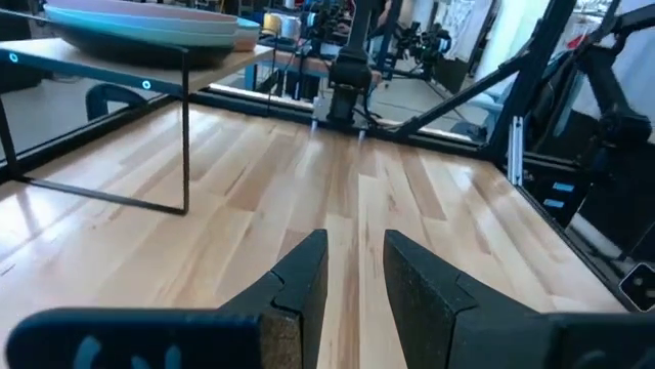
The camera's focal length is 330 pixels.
[INFO] the spot at (290, 160) distance from the spot at (284, 218) (inches): 7.0
[INFO] the spot at (350, 207)-the spot at (290, 160) closer to camera: spot at (350, 207)
[INFO] sensor-to-spot at (172, 123) distance (inches): 24.2
[INFO] line length the spot at (411, 284) to the spot at (629, 110) (inches): 36.3
[INFO] depth at the spot at (284, 218) (inches): 16.3
